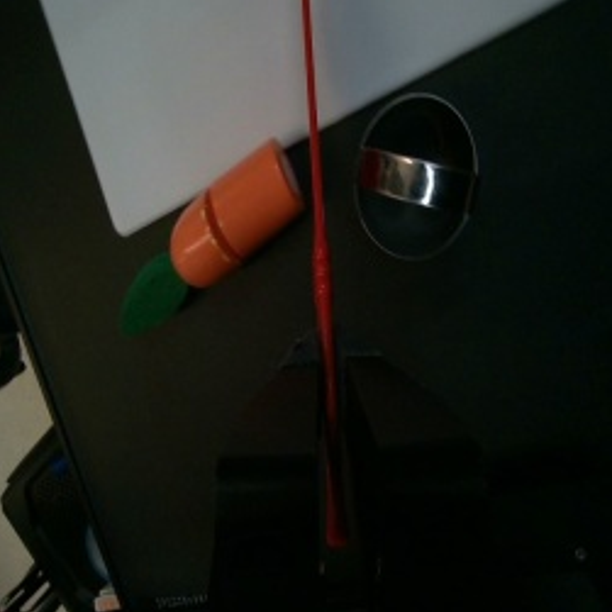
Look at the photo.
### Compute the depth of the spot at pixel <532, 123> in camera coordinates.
0.181 m

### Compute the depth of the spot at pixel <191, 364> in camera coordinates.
0.256 m

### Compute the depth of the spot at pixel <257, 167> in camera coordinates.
0.189 m

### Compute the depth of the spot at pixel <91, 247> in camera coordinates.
0.258 m

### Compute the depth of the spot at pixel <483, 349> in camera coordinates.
0.208 m

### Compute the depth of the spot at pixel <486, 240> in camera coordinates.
0.197 m

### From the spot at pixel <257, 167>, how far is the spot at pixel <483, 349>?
0.142 m

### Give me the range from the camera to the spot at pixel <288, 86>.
0.205 m

